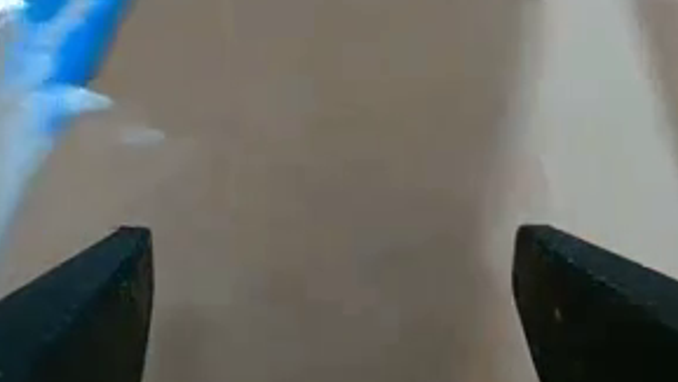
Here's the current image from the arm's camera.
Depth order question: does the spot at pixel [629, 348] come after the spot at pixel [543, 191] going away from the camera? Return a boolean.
False
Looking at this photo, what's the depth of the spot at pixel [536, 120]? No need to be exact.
11 inches.
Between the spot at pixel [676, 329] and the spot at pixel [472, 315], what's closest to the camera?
The spot at pixel [676, 329].
